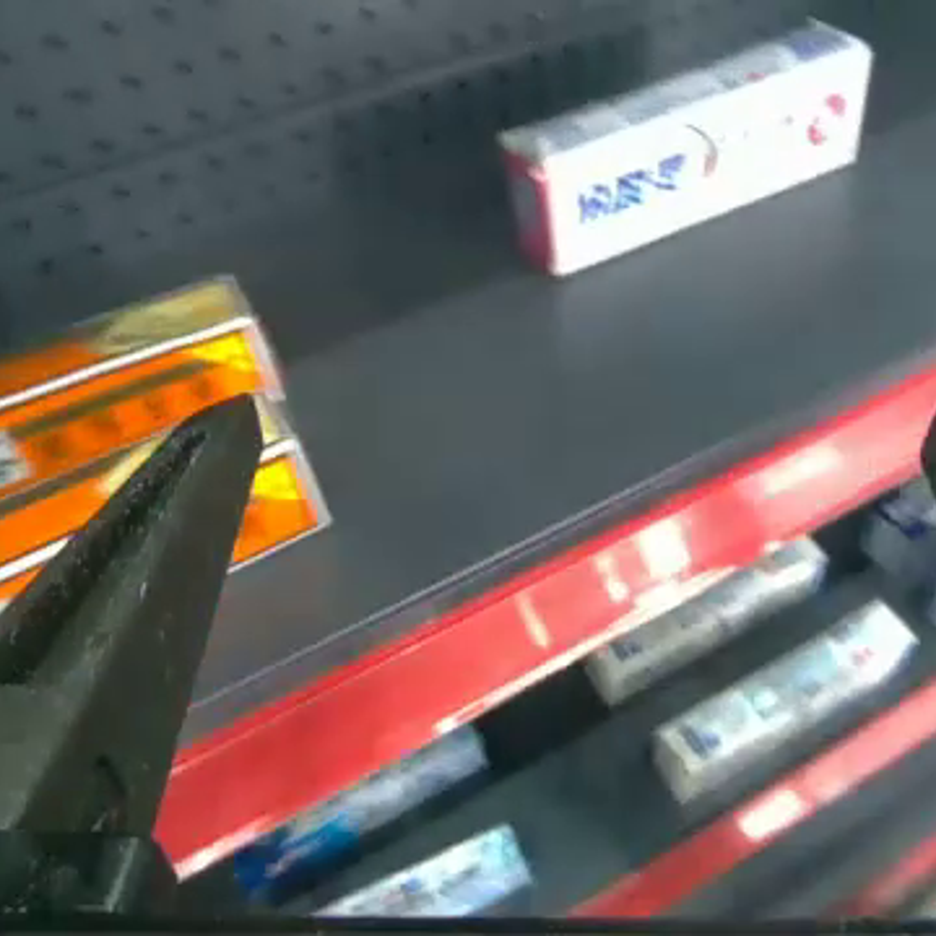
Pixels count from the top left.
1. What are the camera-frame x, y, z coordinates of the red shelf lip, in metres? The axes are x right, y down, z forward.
(-0.060, 0.083, 0.281)
